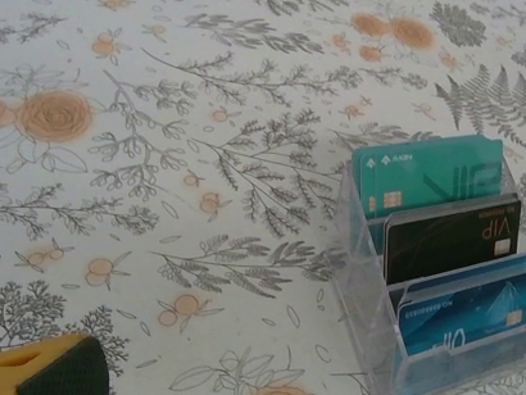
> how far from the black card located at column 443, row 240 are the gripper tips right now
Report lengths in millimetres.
178 mm.
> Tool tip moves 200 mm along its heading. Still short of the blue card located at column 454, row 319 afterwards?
No.
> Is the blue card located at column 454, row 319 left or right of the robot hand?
Right.
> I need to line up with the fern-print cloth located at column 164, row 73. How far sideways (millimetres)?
123 mm left.
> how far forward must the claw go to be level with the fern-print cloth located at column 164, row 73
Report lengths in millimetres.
268 mm.
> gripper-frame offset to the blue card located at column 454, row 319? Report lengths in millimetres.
56 mm right / 106 mm down / 129 mm forward.
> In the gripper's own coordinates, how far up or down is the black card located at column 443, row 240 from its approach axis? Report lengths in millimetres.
74 mm down.
